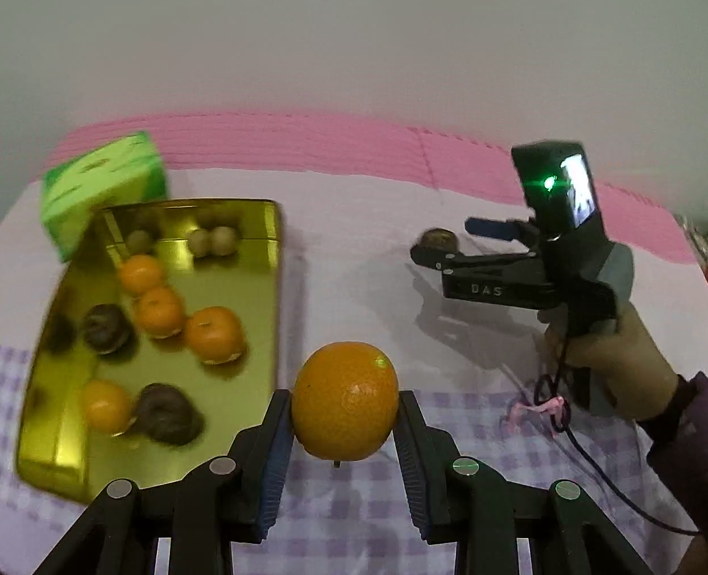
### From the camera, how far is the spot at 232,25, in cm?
34.5 centimeters.

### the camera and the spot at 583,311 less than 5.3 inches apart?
Nope.

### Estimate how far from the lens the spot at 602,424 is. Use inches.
9.8 inches.

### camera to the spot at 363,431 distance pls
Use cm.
9.5 centimeters.

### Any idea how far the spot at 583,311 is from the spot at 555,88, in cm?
42.6 centimeters.

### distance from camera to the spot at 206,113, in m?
0.442 meters.

